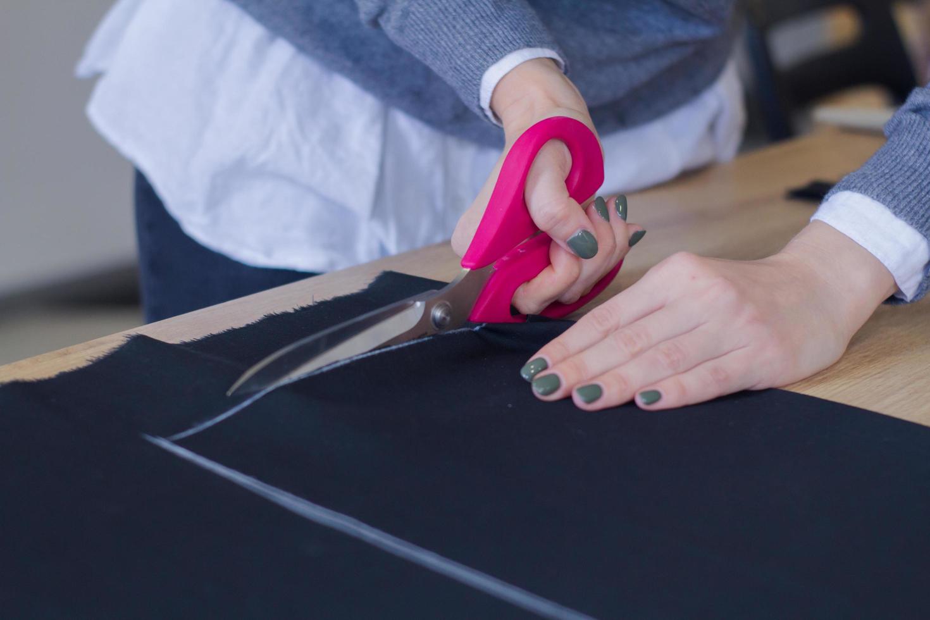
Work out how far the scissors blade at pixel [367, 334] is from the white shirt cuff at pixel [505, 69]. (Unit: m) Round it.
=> ~0.21 m
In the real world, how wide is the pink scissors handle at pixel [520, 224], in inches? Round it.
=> ~3 in
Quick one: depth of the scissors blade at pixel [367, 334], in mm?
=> ~634 mm
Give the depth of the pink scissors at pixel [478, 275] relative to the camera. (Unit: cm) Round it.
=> ~69 cm
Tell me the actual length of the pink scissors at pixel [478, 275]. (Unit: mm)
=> ~222 mm
